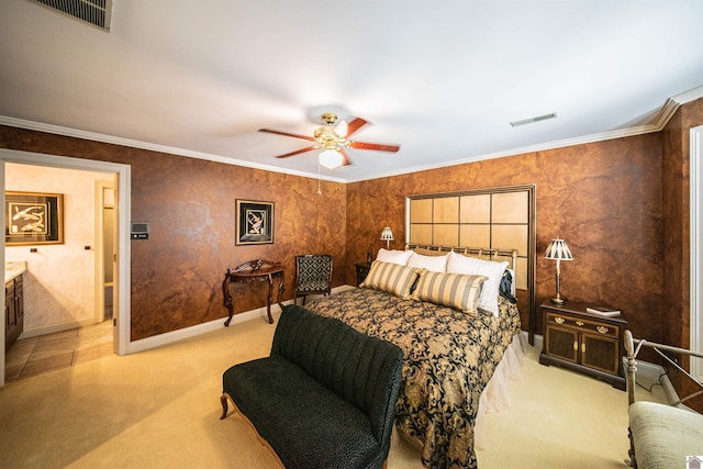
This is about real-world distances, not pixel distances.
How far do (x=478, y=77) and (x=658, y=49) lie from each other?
3.03 feet

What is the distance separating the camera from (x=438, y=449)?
59.1 inches

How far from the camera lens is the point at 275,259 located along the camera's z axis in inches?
172

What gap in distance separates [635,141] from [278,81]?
3464 millimetres

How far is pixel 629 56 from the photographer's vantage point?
1.49 m

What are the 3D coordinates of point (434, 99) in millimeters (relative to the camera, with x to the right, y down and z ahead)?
(647, -1053, 1977)

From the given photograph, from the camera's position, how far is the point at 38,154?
2510mm

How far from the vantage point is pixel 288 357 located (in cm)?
208

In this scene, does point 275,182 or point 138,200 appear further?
point 275,182

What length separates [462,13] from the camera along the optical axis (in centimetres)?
120

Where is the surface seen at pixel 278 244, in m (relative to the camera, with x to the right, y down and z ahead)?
(-1.27, 0.17, 4.41)

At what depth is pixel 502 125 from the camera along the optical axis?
97.9 inches

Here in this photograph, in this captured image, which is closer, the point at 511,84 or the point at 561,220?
the point at 511,84

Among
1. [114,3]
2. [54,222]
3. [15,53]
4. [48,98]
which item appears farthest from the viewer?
[54,222]

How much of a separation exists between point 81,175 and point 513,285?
6243mm

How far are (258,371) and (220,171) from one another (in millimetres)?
2948

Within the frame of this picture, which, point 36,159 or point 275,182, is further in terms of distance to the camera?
point 275,182

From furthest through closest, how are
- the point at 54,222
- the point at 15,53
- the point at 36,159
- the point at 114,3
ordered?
the point at 54,222, the point at 36,159, the point at 15,53, the point at 114,3

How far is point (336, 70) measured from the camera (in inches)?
63.6

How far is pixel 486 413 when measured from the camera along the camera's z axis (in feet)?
6.71

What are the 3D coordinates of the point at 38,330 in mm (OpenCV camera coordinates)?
(-4251, 1300, 3449)

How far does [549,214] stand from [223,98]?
3.62m

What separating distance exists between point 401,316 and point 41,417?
2.98 metres
